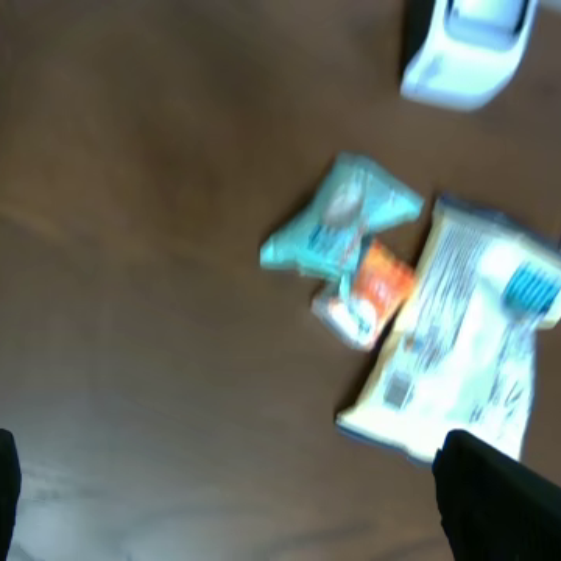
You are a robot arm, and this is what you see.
**Question:** If the picture were reflected across its vertical centre line, is the orange snack packet near (356,304) then to the right or left of the white barcode scanner?
**Answer:** Right.

**Question:** If the image were rotated 90 degrees counterclockwise, would the orange snack packet near (356,304) be below or above the white barcode scanner?
**Answer:** Below.

**Question:** If a level laser beam moves upward across the image from its bottom, which of the orange snack packet near (356,304) or the white barcode scanner does it cross first?
**Answer:** The orange snack packet.

